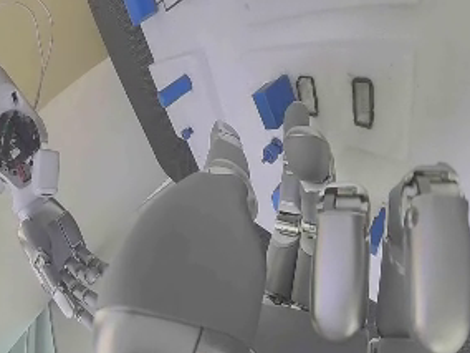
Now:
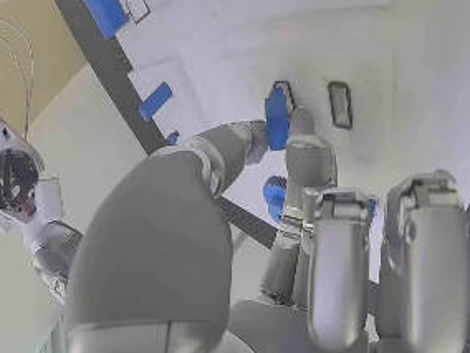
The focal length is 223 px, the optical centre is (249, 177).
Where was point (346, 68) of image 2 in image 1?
[371, 65]
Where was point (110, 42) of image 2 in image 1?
[133, 31]
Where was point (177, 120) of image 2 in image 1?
[192, 113]
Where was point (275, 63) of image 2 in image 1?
[301, 59]
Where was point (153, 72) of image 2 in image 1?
[175, 63]
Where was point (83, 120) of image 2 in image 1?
[95, 112]
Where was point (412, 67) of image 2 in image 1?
[432, 68]
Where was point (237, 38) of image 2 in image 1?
[266, 33]
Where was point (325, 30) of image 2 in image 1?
[352, 28]
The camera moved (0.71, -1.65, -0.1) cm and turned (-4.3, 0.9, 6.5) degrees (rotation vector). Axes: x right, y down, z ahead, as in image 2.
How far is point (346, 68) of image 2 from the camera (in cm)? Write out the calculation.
In image 1: (371, 65)
Lens distortion: too large to triangulate
Estimated depth: about 9.2 cm
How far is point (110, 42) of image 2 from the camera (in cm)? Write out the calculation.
In image 1: (133, 31)
Lens distortion: too large to triangulate
Estimated depth: about 29.5 cm
